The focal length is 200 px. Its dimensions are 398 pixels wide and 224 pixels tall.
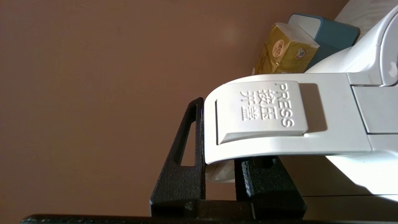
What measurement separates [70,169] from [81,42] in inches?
12.09

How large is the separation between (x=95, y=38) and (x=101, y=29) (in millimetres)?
25

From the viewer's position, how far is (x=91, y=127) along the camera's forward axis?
1.605ft

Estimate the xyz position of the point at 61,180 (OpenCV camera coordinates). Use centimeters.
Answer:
(-34.2, 16.6, 50.3)

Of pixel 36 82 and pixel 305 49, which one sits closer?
pixel 305 49

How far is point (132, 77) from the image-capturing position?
481 mm

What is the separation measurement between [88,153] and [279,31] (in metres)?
0.513

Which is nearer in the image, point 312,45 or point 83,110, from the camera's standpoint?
point 312,45

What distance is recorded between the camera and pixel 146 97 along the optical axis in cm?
49.8

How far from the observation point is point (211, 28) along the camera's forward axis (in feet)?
1.604

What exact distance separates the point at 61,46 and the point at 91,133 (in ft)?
0.668

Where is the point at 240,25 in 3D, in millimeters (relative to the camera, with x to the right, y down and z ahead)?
(102, -217, 500)

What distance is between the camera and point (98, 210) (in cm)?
53.6

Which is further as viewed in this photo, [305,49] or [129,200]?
[129,200]

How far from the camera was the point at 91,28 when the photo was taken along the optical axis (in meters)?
0.441

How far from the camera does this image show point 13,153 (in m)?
0.473

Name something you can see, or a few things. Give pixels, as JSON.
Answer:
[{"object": "kettle", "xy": [280, 125]}]

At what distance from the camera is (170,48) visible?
1.581 ft
